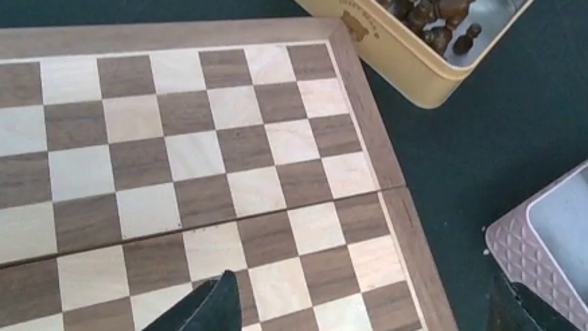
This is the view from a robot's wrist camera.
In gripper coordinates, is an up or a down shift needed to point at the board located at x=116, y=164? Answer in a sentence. To aim directly at the board located at x=116, y=164, the end effector must shift, in its own frame, down.
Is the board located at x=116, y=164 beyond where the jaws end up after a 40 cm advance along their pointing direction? No
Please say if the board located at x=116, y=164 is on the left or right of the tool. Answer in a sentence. The board located at x=116, y=164 is positioned to the gripper's left.
